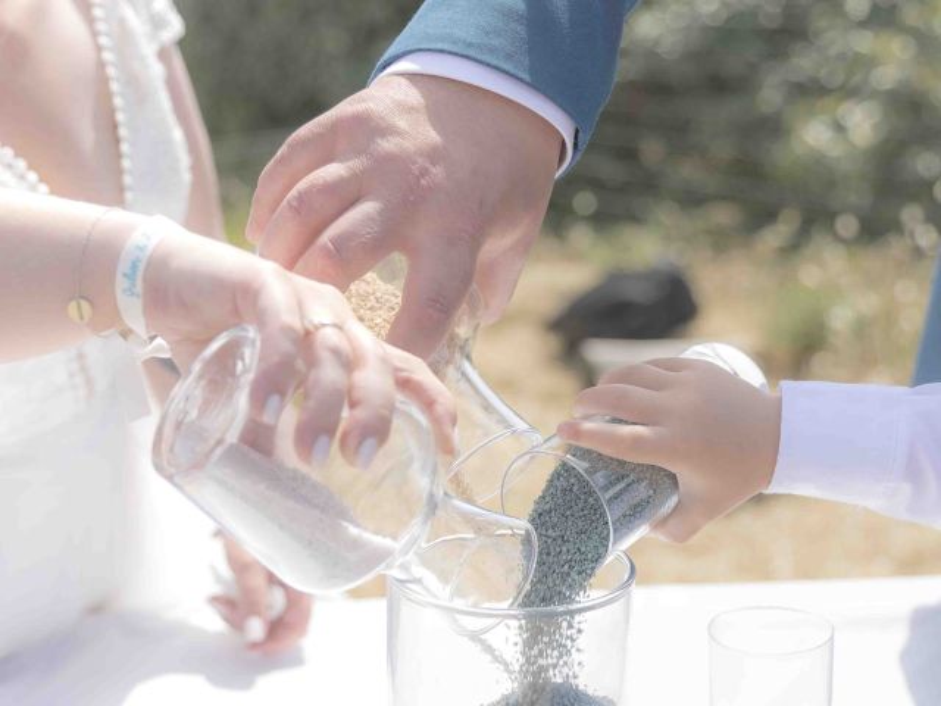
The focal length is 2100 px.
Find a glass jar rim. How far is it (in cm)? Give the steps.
Position in the image: (530, 611)
Endpoints: (397, 590), (632, 587)
Size in pixels = √((632 − 397)² + (590 − 587)²) = 235 px
True size ≈ 8.8 cm
Distance = focal length × true size ÷ size in pixels = 2100 × 8.8 ÷ 235 = 78.6 cm
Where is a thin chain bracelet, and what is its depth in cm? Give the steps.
Position in the image: (80, 300)
Endpoints: (78, 324), (102, 211)
Size in pixels = √((102 − 78)² + (324 − 211)²) = 116 px
True size ≈ 4.8 cm
Distance = focal length × true size ÷ size in pixels = 2100 × 4.8 ÷ 116 = 86.9 cm
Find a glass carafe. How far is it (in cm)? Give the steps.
Position in the image: (331, 494)
Endpoints: (163, 415), (522, 586)
Size in pixels = √((522 − 163)² + (586 − 415)²) = 398 px
True size ≈ 14.1 cm
Distance = focal length × true size ÷ size in pixels = 2100 × 14.1 ÷ 398 = 74.4 cm
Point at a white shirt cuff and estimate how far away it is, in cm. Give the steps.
Position in the image: (493, 86)
Endpoints: (408, 55), (575, 130)
Size in pixels = √((575 − 408)² + (130 − 55)²) = 183 px
True size ≈ 8.6 cm
Distance = focal length × true size ÷ size in pixels = 2100 × 8.6 ÷ 183 = 98.7 cm
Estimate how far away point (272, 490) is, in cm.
73.0
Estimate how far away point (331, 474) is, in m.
0.738
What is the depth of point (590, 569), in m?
0.805
